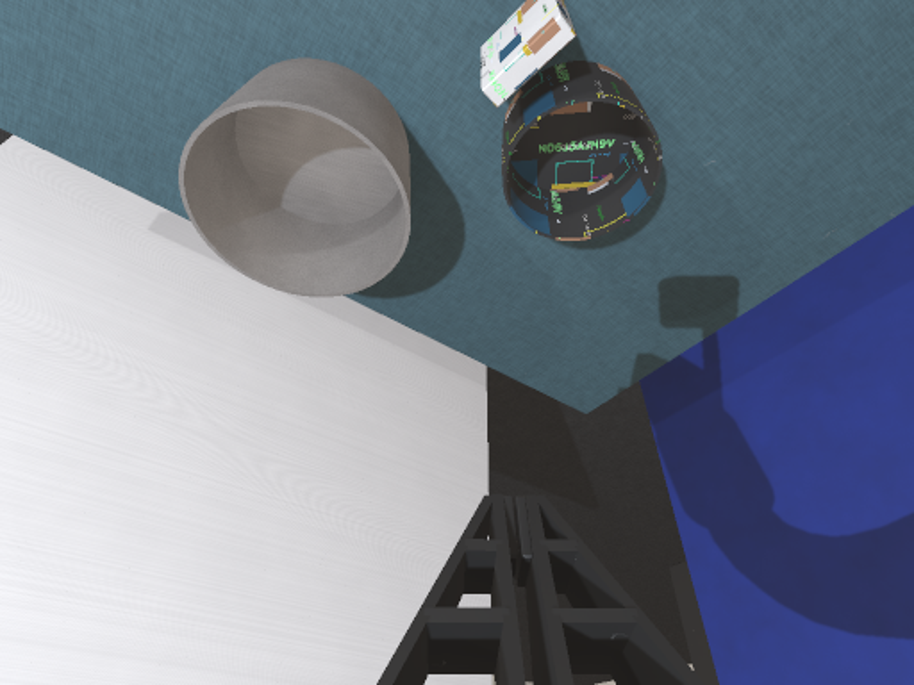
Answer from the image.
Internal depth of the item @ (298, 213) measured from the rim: 82 millimetres
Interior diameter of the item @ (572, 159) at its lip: 102 millimetres
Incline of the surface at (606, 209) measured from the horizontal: 88 degrees
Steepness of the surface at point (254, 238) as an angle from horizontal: 85 degrees
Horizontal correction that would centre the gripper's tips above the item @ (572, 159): 100 millimetres
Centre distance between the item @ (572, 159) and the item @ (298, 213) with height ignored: 192 millimetres
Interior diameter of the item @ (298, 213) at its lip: 147 millimetres
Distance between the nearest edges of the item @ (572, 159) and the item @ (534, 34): 23 millimetres
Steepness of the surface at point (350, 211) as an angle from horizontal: 1 degree
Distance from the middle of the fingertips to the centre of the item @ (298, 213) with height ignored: 157 millimetres
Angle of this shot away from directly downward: 47 degrees
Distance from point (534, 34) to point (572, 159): 133 millimetres
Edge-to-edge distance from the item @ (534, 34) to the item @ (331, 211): 69 millimetres
